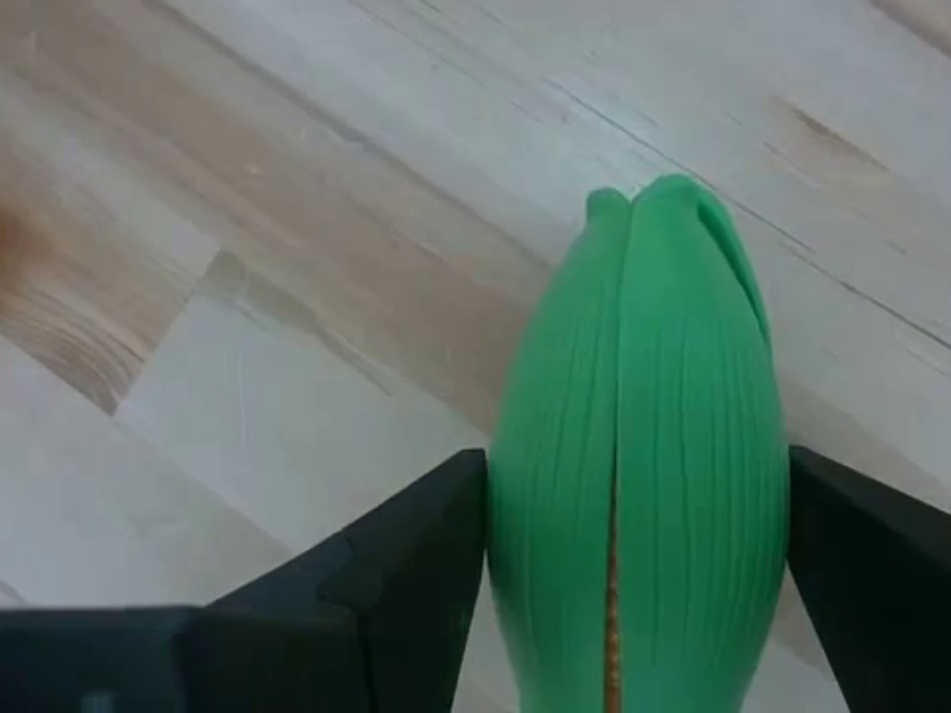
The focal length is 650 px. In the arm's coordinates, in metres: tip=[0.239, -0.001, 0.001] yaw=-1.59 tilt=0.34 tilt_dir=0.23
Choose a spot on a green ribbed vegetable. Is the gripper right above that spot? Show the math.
Green ribbed vegetable: at (640, 424)
Going straight down, the gripper lands at: (634, 469)
Offset right in the picture: about 0.001 m
Offset up in the picture: about 0.010 m
Picture right, in the arm's axes = (cos(yaw), sin(yaw)) = (cos(-1.59), sin(-1.59)) = (-0.019, -1.000)
Picture up, in the arm's axes = (-sin(yaw), cos(yaw)) = (1.000, -0.019)
Move = offset right * picture right + offset up * picture up = 0.001 * (-0.019, -1.000) + 0.010 * (1.000, -0.019) = (0.010, -0.001) m
Goal = tip + move = (0.239, -0.001) + (0.010, -0.001) = (0.249, -0.002) m
Length of the move = sqrt(0.010^2 + (-0.001)^2) = 0.010 m
Lined up (within 0.02 m)? 0.010 < 0.02, so yes
